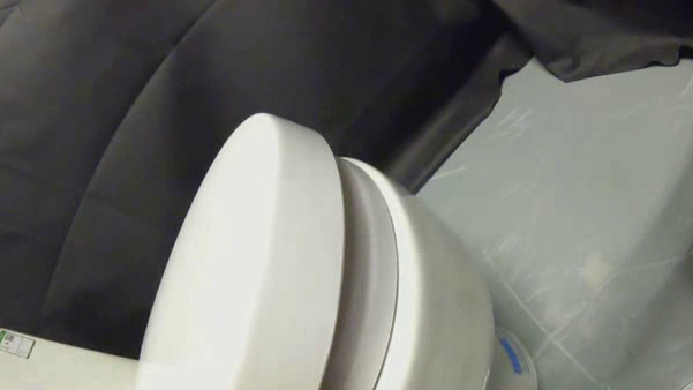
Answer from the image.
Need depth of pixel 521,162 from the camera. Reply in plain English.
Around 83.2 cm.
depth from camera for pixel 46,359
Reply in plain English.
It's about 38.3 cm away.
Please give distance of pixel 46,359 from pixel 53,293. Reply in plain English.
It comes to 38.7 cm.
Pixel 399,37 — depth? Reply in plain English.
84.8 cm, roughly.
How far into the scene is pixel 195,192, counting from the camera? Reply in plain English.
About 78.0 cm from the camera.
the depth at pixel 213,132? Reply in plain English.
I'd say 75.4 cm.
